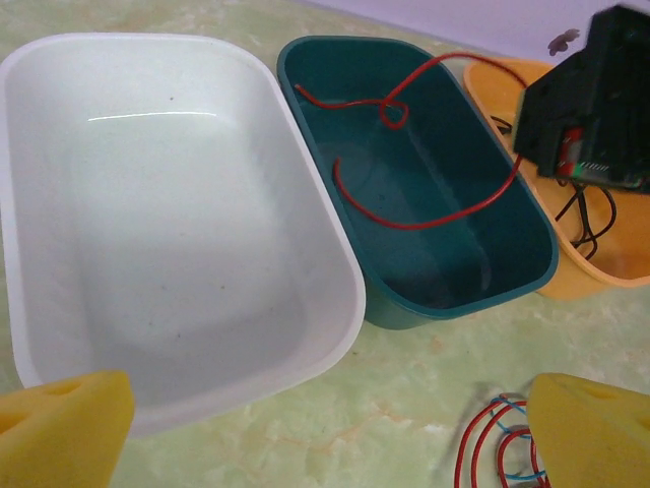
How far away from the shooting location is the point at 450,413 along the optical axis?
10.63 inches

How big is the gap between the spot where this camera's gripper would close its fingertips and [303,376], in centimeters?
9.9

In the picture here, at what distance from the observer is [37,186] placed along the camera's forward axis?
21.9 centimetres

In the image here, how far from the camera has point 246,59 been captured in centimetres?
28.7

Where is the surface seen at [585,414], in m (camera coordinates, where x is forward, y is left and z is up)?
(0.075, -0.050, -0.032)

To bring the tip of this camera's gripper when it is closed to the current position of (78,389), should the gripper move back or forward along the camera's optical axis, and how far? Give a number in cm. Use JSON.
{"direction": "back", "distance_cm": 1.7}

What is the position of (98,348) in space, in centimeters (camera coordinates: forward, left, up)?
(22.1, 12.7, -5.8)

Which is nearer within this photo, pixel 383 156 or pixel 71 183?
pixel 71 183

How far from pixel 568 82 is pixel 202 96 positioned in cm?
24.7

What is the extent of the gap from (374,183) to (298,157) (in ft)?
0.34

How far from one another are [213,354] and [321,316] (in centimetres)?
6.9

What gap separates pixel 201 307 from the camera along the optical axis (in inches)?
9.89

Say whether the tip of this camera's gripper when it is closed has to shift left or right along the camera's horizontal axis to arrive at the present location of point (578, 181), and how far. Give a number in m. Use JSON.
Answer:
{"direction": "right", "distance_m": 0.111}

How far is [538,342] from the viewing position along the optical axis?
32.1cm

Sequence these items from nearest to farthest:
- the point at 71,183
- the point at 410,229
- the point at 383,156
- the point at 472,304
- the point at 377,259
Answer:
the point at 472,304, the point at 71,183, the point at 377,259, the point at 410,229, the point at 383,156

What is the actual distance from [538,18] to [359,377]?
541 millimetres

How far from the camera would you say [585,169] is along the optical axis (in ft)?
0.56

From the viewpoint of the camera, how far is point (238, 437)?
0.740 ft

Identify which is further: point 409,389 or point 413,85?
point 413,85

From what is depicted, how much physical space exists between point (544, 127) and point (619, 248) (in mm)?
284

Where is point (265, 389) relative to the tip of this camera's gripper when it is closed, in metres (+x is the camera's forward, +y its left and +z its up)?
(0.085, 0.028, -0.036)

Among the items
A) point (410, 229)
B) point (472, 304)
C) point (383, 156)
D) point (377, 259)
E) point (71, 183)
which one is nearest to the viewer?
point (472, 304)

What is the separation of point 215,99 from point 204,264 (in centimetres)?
13.6

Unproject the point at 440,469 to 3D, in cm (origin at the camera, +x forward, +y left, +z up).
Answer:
(25.0, -7.3, -14.2)

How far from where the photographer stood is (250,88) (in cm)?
29.7

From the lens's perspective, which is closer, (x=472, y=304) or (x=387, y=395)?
(x=472, y=304)

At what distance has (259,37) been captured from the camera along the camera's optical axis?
403 millimetres
